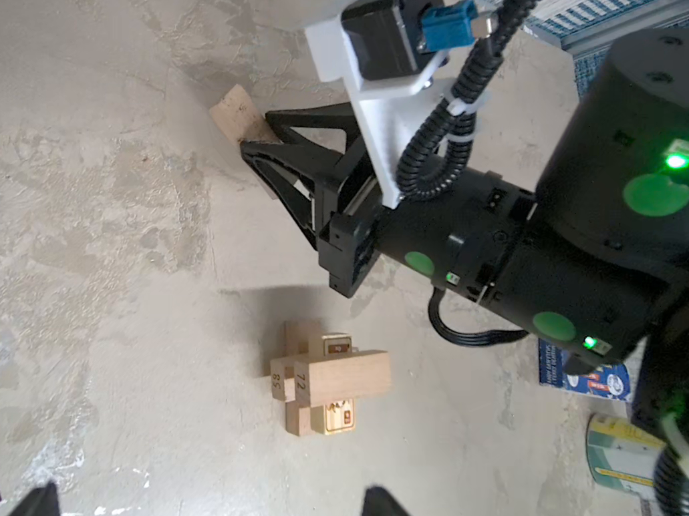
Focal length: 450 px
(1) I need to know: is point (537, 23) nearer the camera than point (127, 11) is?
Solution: No.
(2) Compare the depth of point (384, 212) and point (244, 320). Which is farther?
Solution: Point (244, 320).
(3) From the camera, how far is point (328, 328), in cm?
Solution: ~38.5cm.
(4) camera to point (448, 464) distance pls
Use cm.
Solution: ~48.5cm.
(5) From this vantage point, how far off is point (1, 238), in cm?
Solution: ~20.6cm.
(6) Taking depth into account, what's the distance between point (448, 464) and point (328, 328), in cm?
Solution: ~19.0cm.
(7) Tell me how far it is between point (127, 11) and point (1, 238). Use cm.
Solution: ~16.7cm.
